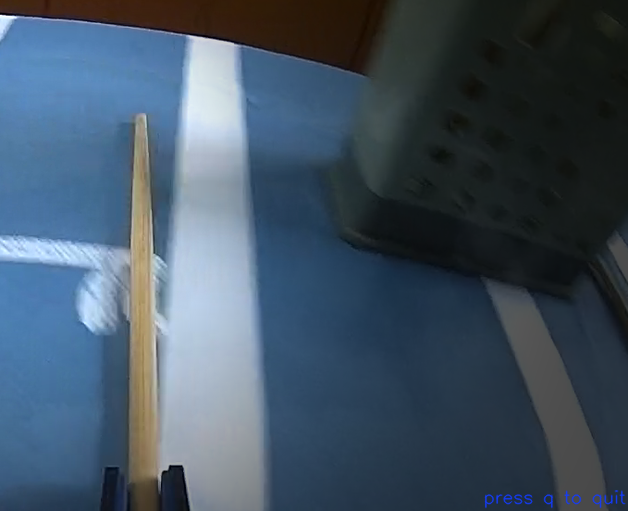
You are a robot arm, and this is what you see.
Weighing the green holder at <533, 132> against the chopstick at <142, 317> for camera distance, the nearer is the chopstick.
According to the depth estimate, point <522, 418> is 18.6 cm from the camera.
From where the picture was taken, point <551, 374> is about 21.0 cm away.
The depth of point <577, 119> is 18.9 cm.
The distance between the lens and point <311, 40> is 135.4 cm.
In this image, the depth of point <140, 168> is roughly 20.0 cm.
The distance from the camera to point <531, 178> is 20.7 cm.
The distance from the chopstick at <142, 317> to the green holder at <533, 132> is 14.8 cm.
